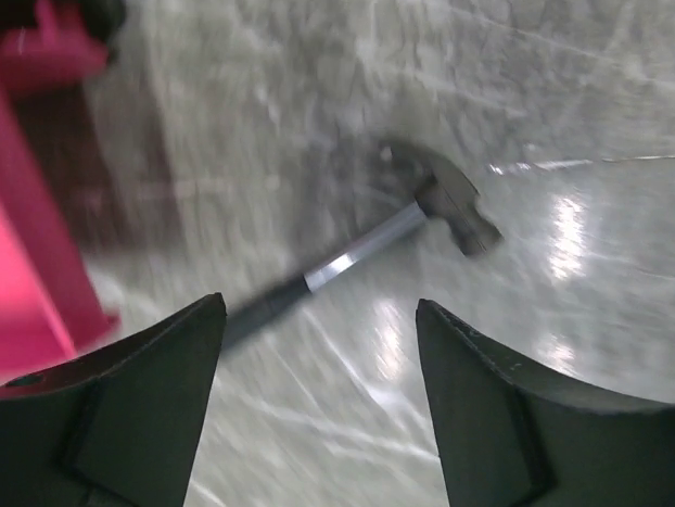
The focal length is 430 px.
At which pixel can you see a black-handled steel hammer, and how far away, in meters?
[366, 246], 0.203 meters

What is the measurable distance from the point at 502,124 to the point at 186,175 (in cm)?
15.3

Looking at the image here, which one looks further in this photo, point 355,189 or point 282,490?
point 282,490

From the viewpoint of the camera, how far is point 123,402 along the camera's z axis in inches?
3.17

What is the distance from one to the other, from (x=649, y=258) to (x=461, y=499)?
145mm

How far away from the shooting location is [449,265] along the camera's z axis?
199 mm

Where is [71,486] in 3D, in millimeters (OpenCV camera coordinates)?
(-44, 38, 68)

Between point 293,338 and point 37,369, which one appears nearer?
point 37,369

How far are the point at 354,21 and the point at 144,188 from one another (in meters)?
0.13

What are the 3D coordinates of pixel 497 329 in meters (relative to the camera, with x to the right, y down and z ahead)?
(0.076, 0.036, 0.200)

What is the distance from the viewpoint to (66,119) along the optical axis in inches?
8.84

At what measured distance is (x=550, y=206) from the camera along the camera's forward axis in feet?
0.60

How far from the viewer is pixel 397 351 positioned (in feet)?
0.70

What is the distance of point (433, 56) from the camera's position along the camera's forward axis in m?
0.18

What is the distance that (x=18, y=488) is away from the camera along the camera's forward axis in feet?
0.19

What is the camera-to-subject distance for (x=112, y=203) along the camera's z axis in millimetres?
230

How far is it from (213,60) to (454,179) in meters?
0.13

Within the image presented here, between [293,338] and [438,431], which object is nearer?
[438,431]
